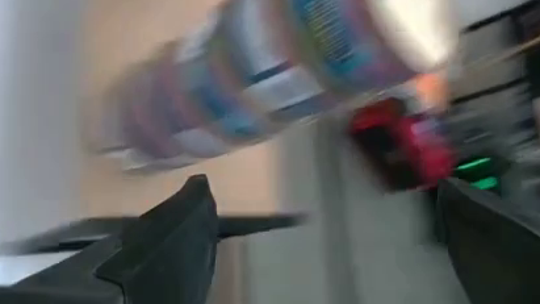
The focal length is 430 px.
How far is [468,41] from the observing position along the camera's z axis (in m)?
2.969

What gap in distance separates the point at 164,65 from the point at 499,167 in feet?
9.252

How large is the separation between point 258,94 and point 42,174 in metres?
0.330

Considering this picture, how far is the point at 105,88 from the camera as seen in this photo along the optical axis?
0.337 metres

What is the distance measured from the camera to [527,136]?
8.486ft

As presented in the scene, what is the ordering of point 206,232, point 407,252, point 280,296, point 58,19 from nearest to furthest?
point 206,232 < point 58,19 < point 280,296 < point 407,252

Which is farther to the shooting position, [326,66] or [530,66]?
[530,66]

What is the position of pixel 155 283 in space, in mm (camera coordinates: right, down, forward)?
(-19, 22, 75)

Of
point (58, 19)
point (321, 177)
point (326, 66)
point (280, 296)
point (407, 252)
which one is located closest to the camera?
point (326, 66)

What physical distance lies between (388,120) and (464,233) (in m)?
2.224

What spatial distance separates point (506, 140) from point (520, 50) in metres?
0.608

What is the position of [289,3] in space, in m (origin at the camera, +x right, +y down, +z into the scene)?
(0.008, -0.062, 0.172)

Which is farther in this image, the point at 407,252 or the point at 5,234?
the point at 407,252

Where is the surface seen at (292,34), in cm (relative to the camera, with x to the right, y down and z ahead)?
(1.0, -4.9, 17.4)

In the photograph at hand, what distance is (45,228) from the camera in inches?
17.10

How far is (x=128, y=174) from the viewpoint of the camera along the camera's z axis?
33.4 centimetres

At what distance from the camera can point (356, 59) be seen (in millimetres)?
162

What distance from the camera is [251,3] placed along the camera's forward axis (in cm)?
18.9

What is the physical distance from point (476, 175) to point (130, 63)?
8.784 feet

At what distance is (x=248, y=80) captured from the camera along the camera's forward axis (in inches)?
7.91

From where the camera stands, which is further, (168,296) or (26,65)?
(26,65)

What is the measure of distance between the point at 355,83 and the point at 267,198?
29.3cm

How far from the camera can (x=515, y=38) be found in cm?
272.6
